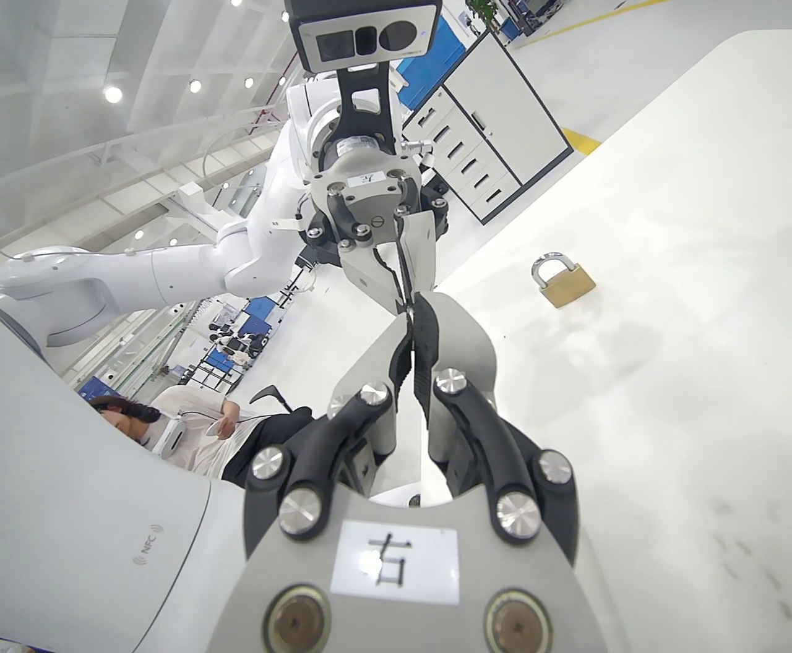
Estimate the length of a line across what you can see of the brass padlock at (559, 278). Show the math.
Physical size ≈ 4.4 cm
Edges: (542, 293), (577, 263)
Apparent size = √((577 − 542)² + (293 − 263)²) = 46 px
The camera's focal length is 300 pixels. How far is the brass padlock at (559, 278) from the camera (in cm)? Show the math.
Depth = focal length × physical size ÷ apparent size = 300 × 4.4 ÷ 46 = 28.7 cm
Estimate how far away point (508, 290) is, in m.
0.406
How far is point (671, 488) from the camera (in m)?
0.164
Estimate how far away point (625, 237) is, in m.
0.296
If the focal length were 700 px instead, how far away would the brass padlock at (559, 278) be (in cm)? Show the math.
Depth = focal length × physical size ÷ apparent size = 700 × 4.4 ÷ 46 = 67.0 cm
